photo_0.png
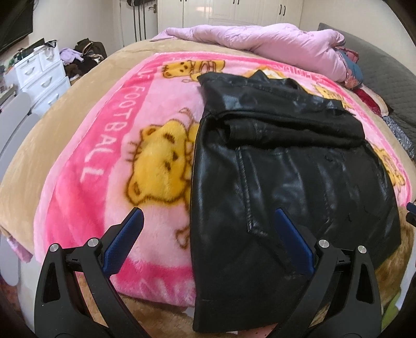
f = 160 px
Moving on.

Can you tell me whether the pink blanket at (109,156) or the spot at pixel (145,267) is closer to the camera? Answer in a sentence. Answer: Between the pink blanket at (109,156) and the spot at pixel (145,267), the one closer to the camera is the spot at pixel (145,267).
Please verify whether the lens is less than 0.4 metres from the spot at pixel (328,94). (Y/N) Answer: N.
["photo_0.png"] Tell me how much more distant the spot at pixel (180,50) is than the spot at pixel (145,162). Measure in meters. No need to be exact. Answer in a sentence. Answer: Along the viewing axis, the spot at pixel (180,50) lies beyond the spot at pixel (145,162) by 0.53 metres.
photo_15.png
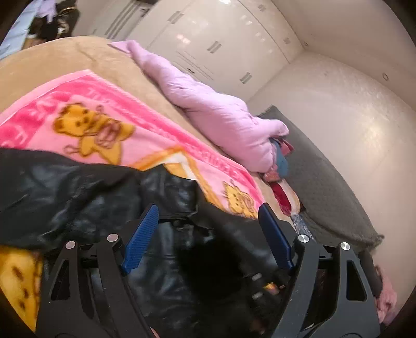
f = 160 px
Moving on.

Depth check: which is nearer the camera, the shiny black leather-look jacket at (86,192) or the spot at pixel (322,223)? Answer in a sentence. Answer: Between the shiny black leather-look jacket at (86,192) and the spot at pixel (322,223), the one more in the foreground is the shiny black leather-look jacket at (86,192).
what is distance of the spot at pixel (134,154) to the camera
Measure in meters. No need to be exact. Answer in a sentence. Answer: The spot at pixel (134,154) lies at roughly 0.39 metres from the camera.
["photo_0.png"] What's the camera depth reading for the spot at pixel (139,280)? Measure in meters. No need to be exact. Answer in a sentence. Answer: The spot at pixel (139,280) is at a depth of 0.12 metres.
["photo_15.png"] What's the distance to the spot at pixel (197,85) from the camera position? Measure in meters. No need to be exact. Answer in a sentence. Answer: The distance from the camera to the spot at pixel (197,85) is 0.96 metres.
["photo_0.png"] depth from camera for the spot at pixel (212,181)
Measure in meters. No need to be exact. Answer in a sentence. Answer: The depth at the spot at pixel (212,181) is 0.19 metres.
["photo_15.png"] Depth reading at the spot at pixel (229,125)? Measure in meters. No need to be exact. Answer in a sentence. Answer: The distance between the lens and the spot at pixel (229,125) is 0.85 metres.
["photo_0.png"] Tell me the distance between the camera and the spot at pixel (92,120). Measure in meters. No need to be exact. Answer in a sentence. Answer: The distance between the lens and the spot at pixel (92,120) is 0.27 metres.
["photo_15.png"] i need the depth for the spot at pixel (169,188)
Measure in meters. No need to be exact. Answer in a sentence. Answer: Measured from the camera, the spot at pixel (169,188) is 0.38 metres away.
